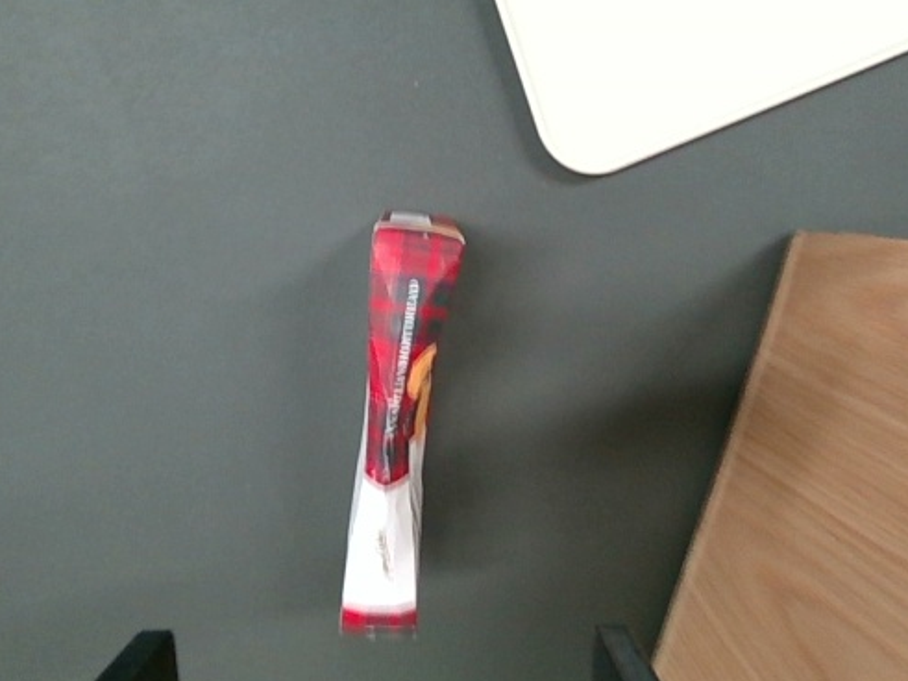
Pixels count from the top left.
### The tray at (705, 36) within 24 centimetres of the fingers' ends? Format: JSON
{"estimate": false}

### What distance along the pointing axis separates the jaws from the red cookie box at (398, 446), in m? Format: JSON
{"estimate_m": 0.179}

